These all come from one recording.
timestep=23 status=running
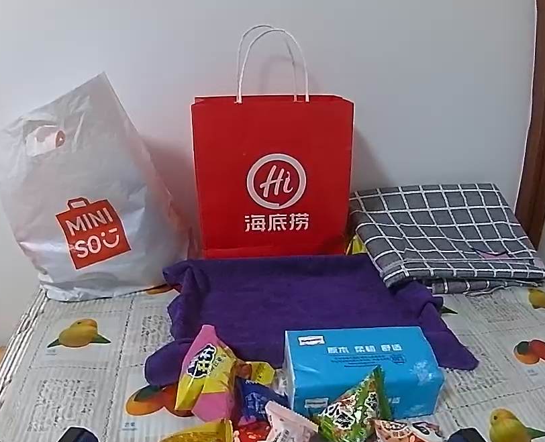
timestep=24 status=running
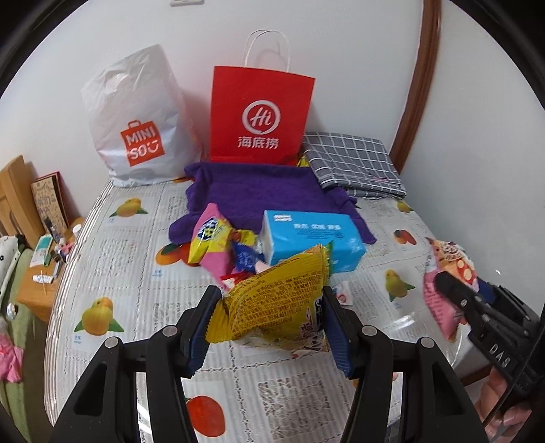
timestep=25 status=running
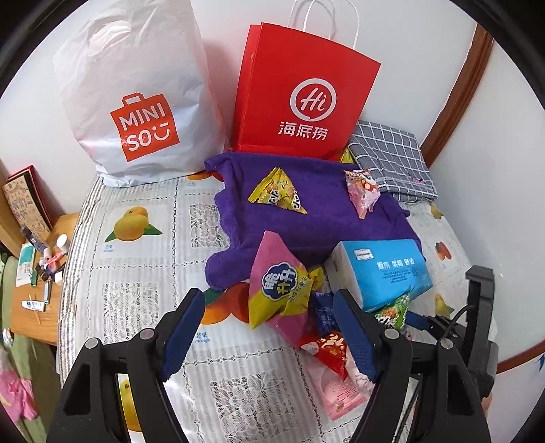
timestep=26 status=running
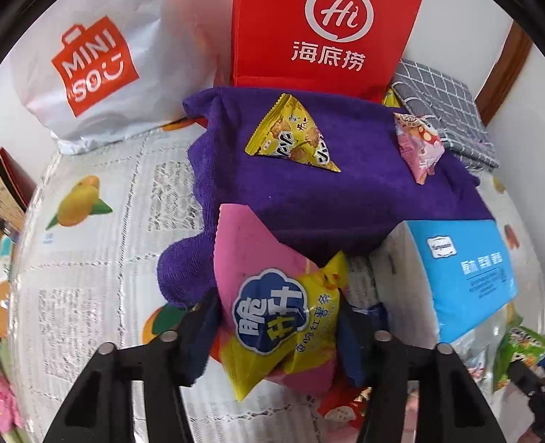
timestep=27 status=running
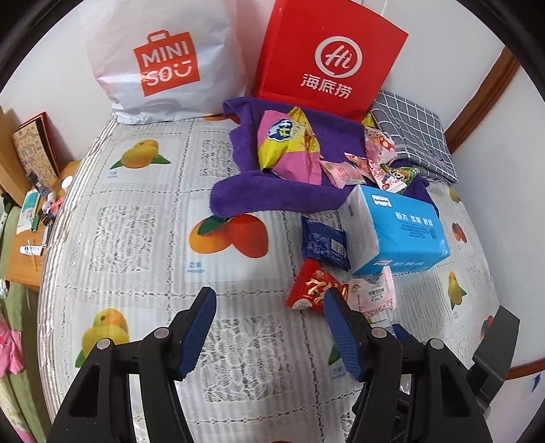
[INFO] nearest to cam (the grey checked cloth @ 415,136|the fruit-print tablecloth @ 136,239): the fruit-print tablecloth
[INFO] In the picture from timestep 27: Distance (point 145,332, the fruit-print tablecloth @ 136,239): 0.095 meters
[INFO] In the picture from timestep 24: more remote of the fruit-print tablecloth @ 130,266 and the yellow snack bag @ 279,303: the fruit-print tablecloth
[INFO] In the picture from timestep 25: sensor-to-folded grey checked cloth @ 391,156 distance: 0.463 meters
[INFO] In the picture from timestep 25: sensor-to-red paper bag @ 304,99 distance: 0.287 meters
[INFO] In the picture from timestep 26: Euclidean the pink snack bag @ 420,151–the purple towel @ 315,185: 0.148 meters
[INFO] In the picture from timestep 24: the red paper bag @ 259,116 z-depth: 0.412 meters
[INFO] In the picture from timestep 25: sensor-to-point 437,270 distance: 0.333 meters
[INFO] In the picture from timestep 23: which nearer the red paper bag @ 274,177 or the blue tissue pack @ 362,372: the blue tissue pack
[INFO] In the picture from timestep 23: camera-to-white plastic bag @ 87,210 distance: 0.528 meters
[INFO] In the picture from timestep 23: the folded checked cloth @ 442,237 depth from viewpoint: 0.666 meters
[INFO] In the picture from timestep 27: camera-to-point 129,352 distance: 0.057 meters
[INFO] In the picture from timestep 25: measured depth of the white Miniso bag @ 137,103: 0.190 meters
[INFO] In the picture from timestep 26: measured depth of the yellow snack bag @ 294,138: 0.188 meters
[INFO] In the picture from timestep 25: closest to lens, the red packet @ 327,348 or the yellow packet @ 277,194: the red packet
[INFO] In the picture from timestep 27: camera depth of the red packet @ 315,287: 0.182 meters
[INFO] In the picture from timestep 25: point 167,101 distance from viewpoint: 0.206 meters
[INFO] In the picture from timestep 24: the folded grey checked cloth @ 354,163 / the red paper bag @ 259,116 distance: 0.315 meters
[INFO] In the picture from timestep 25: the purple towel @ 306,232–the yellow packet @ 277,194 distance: 0.070 meters
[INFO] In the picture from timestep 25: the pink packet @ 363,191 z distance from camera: 0.346 meters
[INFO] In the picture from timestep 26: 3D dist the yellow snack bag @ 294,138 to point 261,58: 0.125 meters
